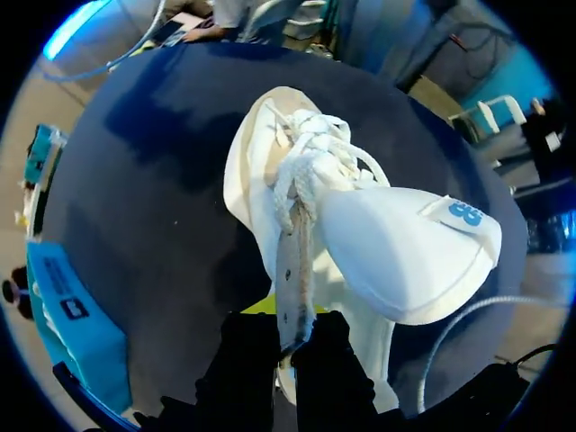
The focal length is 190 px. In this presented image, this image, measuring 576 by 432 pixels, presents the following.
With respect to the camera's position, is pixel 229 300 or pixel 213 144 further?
pixel 213 144

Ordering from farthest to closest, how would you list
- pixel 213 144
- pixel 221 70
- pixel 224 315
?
pixel 221 70 → pixel 213 144 → pixel 224 315

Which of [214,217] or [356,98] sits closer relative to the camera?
[214,217]

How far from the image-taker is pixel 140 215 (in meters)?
0.236

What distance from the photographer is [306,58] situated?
0.271m

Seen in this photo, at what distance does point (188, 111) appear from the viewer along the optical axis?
0.845 ft

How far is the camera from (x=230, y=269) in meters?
0.227

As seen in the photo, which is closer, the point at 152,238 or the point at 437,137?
the point at 152,238

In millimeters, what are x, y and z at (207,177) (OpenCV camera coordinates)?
(-108, -58, 242)

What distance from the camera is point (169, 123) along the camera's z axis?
10.06 inches

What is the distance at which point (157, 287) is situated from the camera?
0.222 metres

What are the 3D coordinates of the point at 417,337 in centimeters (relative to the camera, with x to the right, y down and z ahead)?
(21.1, 18.8, 20.9)

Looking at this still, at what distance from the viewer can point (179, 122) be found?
10.04 inches

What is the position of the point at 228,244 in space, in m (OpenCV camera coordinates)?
(-0.073, 0.030, 0.231)

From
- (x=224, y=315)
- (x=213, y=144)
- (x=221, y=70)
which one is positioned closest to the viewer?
(x=224, y=315)

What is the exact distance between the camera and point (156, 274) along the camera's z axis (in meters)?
0.225

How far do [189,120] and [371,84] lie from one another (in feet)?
1.091

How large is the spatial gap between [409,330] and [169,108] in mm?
558

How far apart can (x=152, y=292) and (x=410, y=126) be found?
504mm

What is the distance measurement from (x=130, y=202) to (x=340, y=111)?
374mm

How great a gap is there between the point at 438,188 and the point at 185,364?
19.81 inches

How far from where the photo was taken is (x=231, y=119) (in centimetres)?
25.3

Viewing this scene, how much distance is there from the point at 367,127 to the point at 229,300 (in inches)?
12.49
